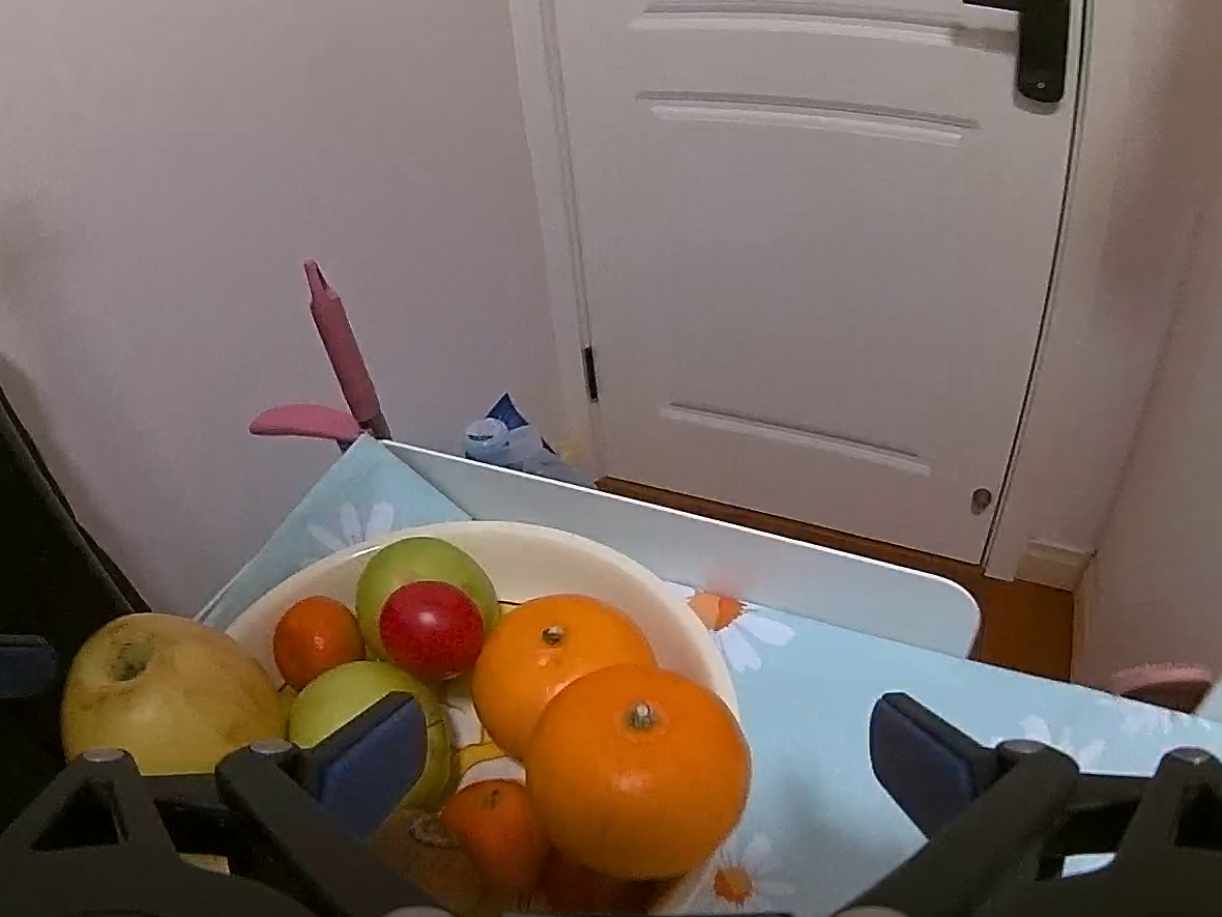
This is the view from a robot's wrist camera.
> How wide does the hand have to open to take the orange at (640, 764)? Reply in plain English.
Just about 0.057 m.
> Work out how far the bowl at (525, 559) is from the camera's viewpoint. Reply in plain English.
It's 0.305 m away.
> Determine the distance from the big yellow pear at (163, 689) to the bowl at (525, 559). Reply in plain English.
Approximately 0.156 m.
